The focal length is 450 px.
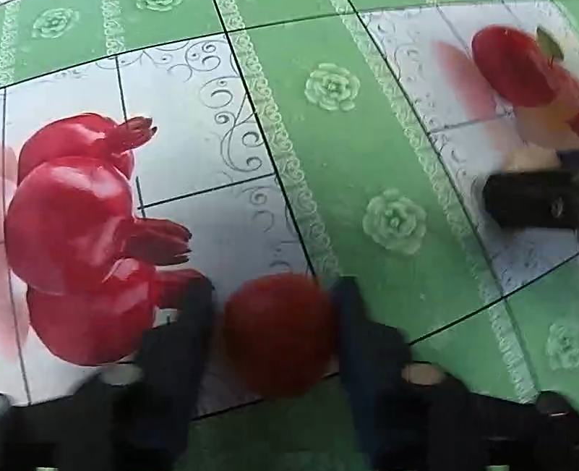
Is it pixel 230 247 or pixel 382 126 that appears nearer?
pixel 230 247

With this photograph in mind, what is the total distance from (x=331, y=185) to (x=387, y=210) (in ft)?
0.07

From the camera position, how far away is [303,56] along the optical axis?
0.555ft

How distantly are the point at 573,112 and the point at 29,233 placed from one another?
0.786ft

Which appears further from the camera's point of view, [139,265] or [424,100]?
[424,100]

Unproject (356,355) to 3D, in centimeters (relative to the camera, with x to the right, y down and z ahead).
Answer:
(1.4, 2.6, 9.2)

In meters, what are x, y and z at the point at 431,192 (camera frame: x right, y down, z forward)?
(0.051, -0.015, 0.154)

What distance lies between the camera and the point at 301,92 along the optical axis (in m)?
0.16

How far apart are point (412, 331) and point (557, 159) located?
0.279 ft

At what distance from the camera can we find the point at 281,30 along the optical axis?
0.17m

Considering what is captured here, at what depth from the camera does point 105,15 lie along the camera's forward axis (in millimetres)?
164

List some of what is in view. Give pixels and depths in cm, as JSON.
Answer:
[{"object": "tablecloth", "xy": [263, 61], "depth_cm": 16.5}, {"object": "red tomato", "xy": [279, 332], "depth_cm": 10.8}]

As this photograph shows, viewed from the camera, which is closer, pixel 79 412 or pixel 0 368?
pixel 79 412

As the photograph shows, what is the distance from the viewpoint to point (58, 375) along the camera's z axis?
117 mm

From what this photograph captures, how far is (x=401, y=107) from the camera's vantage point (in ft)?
0.54

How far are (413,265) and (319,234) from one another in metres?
0.03

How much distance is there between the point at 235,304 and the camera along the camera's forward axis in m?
0.11

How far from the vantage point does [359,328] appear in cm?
10.0
